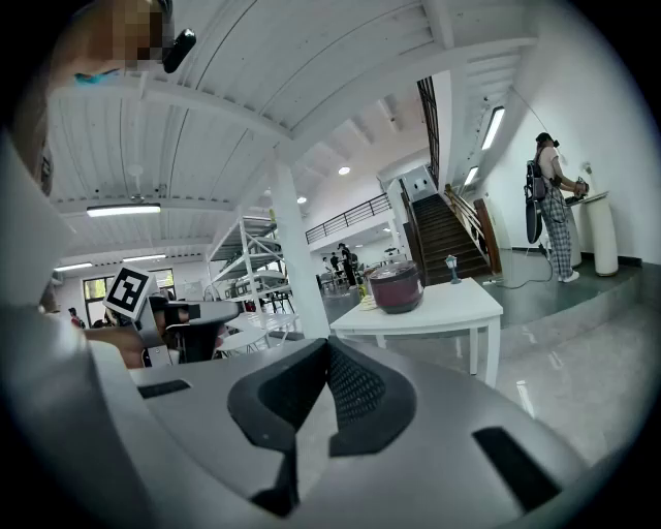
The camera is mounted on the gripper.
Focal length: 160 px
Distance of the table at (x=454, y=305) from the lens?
About 59.8 centimetres from the camera.
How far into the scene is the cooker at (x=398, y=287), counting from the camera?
About 68.9 centimetres from the camera.
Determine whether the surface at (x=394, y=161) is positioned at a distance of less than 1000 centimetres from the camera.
yes
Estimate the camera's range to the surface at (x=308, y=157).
Somewhere near 642.7 centimetres.
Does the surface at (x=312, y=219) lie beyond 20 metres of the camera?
no
